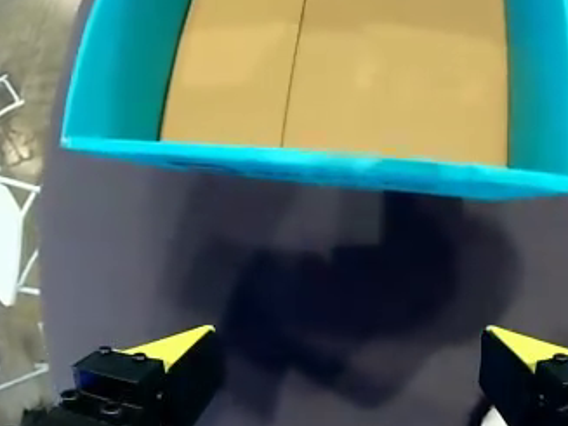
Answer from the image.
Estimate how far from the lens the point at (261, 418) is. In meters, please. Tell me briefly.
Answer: It's roughly 0.364 m from the lens.
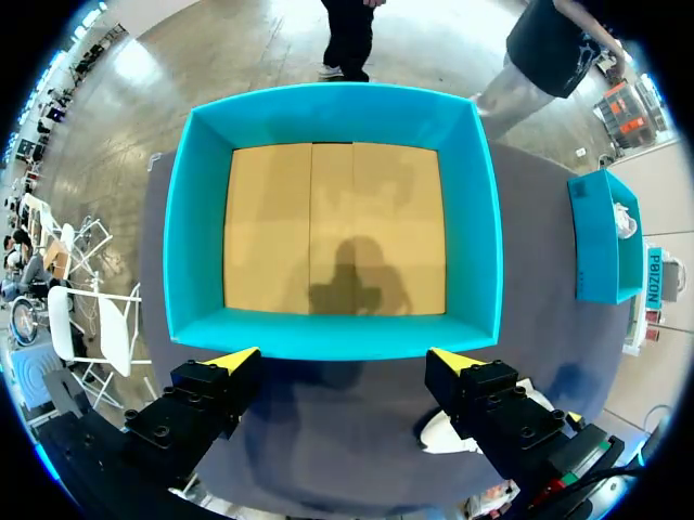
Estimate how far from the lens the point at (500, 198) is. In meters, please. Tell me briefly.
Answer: It's roughly 0.345 m from the lens.
